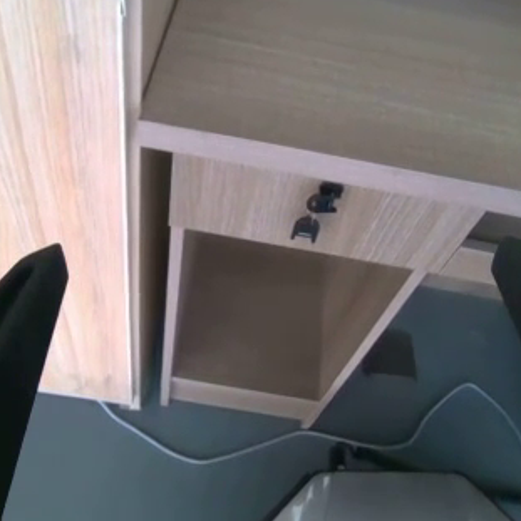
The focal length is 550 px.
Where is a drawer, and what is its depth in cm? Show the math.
Location: (235, 200)
Opposite edges: (171, 189), (463, 239)
Span in the image = sqrt((463 - 171)^2 + (239 - 189)^2) = 296 px
Actual span ≈ 28.8 cm
Distance = focal length * actual span / span in the image = 550 * 28.8 / 296 = 53.5 cm
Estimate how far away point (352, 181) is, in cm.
46.8
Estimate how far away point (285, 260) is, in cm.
111.1
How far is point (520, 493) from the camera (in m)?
1.017
